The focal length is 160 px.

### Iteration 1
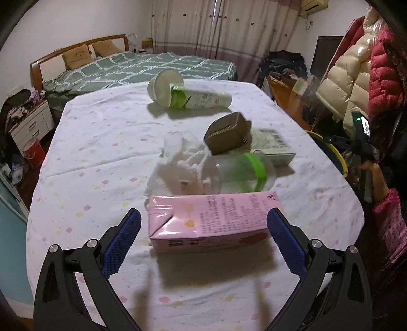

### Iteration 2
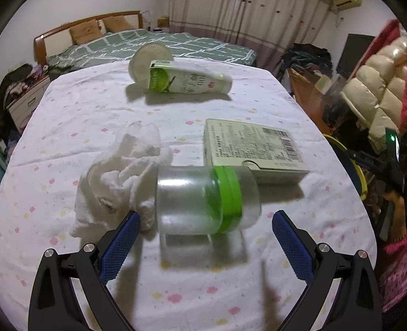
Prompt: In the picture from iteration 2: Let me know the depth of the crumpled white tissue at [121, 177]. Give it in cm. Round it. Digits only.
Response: 10

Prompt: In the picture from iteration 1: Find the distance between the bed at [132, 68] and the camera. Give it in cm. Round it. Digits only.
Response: 125

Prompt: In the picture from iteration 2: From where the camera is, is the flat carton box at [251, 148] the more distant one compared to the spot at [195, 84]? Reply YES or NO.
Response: NO

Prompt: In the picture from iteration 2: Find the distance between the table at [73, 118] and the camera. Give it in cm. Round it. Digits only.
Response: 19

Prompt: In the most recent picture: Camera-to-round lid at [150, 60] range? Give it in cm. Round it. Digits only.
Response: 23

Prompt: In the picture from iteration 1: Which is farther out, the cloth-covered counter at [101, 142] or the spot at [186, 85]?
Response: spot at [186, 85]

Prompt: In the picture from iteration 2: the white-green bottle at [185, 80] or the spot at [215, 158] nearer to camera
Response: spot at [215, 158]

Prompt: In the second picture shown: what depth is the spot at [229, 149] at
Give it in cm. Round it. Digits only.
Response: 15

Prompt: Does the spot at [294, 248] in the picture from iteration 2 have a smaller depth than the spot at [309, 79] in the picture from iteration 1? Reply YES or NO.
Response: YES

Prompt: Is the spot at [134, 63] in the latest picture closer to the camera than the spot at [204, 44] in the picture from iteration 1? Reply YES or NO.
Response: YES

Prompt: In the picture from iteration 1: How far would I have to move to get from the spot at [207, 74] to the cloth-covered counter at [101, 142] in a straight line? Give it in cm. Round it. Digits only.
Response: 116

